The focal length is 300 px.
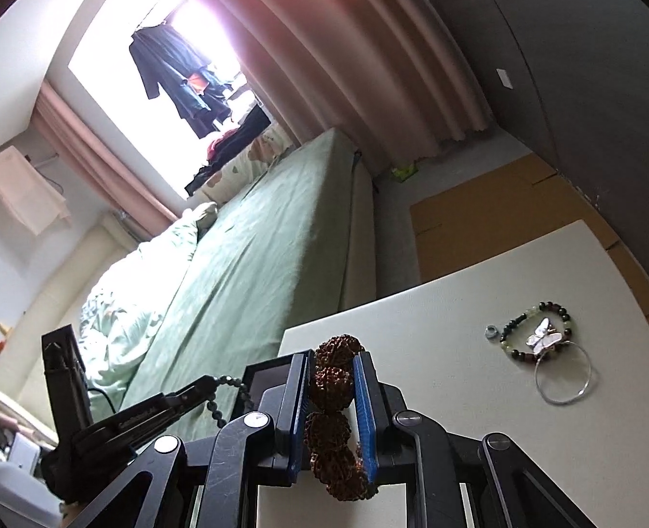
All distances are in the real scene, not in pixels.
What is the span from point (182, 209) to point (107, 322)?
1292mm

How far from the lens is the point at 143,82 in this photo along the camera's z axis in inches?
62.17

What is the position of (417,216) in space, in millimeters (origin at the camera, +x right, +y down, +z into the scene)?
(401, -210, 1248)

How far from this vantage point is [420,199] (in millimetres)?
1333

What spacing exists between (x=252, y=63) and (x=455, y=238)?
4.354 feet

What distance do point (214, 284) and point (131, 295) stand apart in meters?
0.490

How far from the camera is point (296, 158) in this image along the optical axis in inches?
55.06

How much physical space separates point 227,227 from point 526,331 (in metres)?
1.256

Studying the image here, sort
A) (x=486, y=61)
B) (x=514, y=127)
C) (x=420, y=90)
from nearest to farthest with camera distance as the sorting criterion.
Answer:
(x=486, y=61), (x=514, y=127), (x=420, y=90)

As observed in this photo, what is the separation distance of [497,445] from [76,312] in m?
2.452

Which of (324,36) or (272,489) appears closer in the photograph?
(272,489)

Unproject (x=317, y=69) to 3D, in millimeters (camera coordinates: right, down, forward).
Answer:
(-41, -1001, 1297)

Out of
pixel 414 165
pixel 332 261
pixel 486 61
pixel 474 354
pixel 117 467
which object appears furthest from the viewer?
pixel 414 165

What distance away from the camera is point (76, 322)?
157.7cm

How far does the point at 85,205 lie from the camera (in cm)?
193.6

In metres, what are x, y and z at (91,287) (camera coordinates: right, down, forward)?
(-1.805, 0.141, 1.784)

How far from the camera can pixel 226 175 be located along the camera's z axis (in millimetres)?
1845

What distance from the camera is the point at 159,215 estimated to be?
1993mm

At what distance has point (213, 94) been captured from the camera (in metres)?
1.934

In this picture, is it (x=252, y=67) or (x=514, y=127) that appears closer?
(x=514, y=127)

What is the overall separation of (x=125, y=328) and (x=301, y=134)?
131.0 centimetres

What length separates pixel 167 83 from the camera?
5.316 feet
